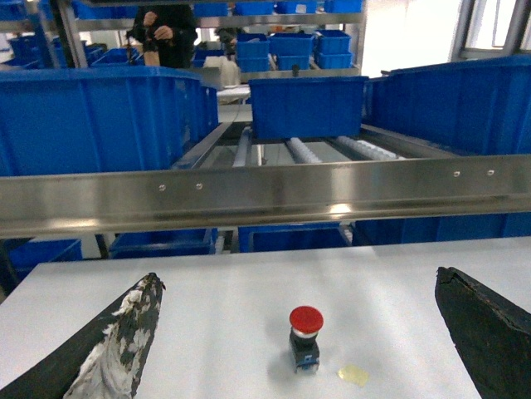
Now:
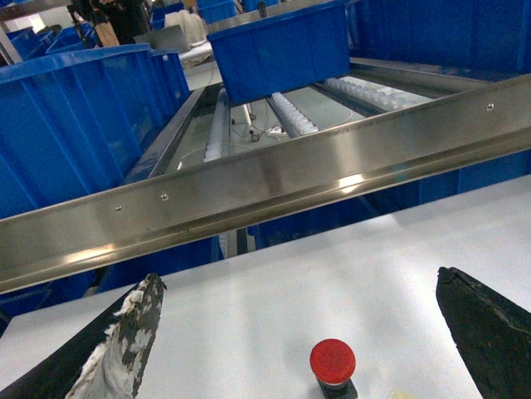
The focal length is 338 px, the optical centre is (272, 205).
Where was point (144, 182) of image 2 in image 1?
[187, 170]
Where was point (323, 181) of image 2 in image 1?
[321, 202]
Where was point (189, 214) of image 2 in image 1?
[213, 204]
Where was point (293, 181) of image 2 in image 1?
[299, 197]
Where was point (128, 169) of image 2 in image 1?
[172, 162]
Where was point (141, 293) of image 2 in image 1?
on the gripper
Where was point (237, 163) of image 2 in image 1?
[260, 173]
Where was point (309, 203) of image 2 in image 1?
[307, 218]
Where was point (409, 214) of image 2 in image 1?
[387, 249]
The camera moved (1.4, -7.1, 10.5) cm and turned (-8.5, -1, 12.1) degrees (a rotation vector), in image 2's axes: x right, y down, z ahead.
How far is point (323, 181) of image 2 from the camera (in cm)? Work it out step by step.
Same point in image 1: (321, 202)
Lens distortion: small
Without the rotation = (321, 202) rotated by (8.5, 1, -12.1) degrees = (321, 141)
Disparity in y = 141 - 181 = -40 px
Pixels from centre = 141 - 205 = -64 px
Depth = (focal length * move down - pixels from centre * move ahead) / disparity = (338 * (-7.1) - (-64) * 10.5) / (-40) = (-2399.8 - (-672)) / (-40) = -1727.8 / (-40) = 43.2 cm
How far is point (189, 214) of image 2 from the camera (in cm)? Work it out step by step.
Same point in image 1: (213, 204)
Lens distortion: small
Without the rotation = (213, 204) rotated by (8.5, 1, -12.1) degrees = (214, 166)
Disparity in y = 166 - 214 = -48 px
Pixels from centre = 166 - 205 = -39 px
Depth = (focal length * move down - pixels from centre * move ahead) / disparity = (338 * (-7.1) - (-39) * 10.5) / (-48) = (-2399.8 - (-409.5)) / (-48) = -1990.3 / (-48) = 41.5 cm
